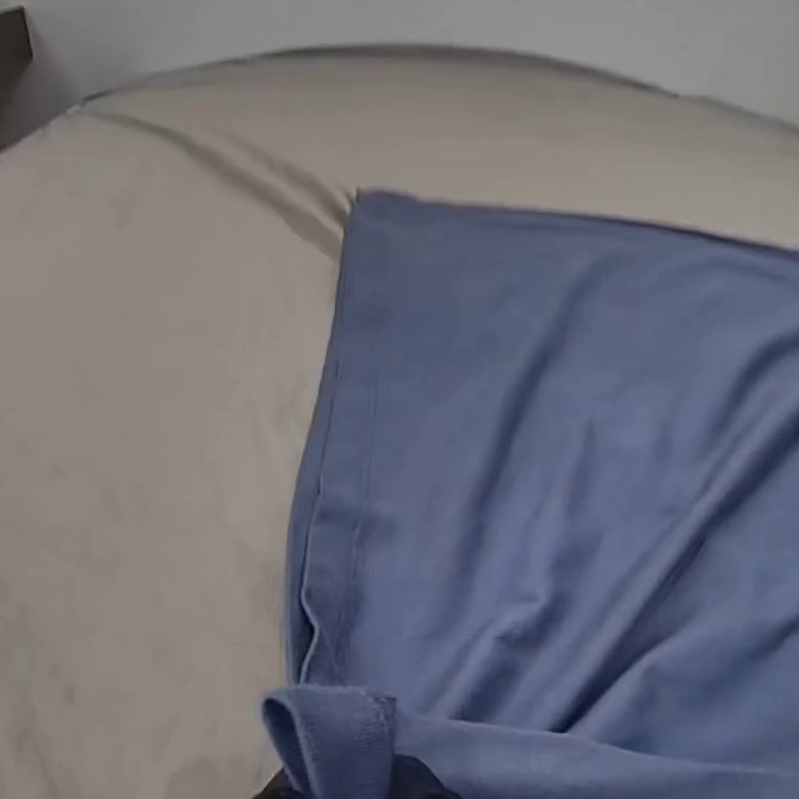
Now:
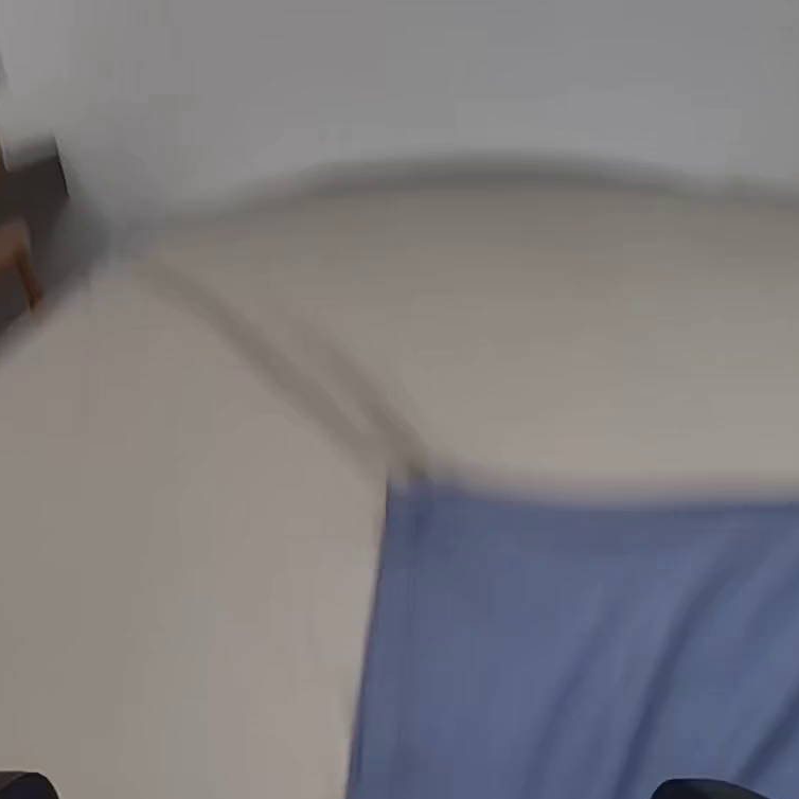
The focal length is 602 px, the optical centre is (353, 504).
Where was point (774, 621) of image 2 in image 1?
[731, 401]
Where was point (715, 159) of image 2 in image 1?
[694, 68]
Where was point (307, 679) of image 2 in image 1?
[239, 409]
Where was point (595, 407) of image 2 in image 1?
[551, 222]
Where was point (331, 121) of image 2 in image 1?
out of view
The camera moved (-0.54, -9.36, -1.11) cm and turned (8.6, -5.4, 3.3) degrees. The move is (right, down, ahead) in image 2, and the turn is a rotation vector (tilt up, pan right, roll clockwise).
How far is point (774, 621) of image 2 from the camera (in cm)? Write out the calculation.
Same point in image 1: (731, 401)
Lens distortion: too large to triangulate
Depth by eye ≈ 28.5 cm
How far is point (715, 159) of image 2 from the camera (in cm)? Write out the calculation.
Same point in image 1: (694, 68)
Lens distortion: too large to triangulate
Depth by eye ≈ 101.7 cm
